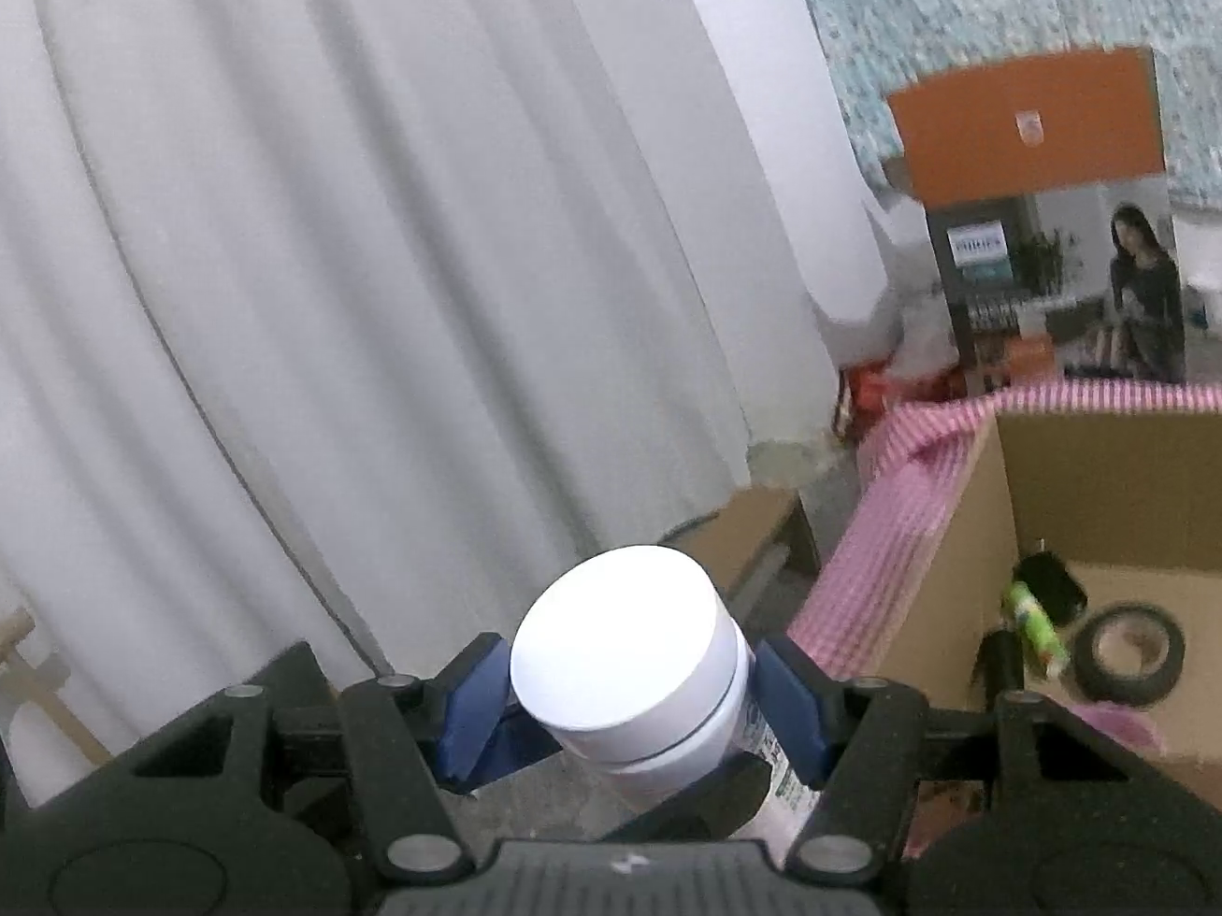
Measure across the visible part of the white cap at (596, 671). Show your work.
Actual size ≈ 3.9 cm
Edges: (527, 711), (720, 601)
Apparent size = √((720 - 527)² + (711 - 601)²) = 222 px
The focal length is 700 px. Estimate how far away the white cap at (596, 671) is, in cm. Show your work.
Distance = focal length · actual size / apparent size = 700 · 3.9 / 222 = 12.3 cm
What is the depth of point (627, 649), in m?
0.12
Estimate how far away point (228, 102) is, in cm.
86.1
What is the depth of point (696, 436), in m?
1.54
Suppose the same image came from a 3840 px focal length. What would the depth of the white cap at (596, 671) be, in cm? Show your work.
Distance = focal length · actual size / apparent size = 3840 · 3.9 / 222 = 67.5 cm
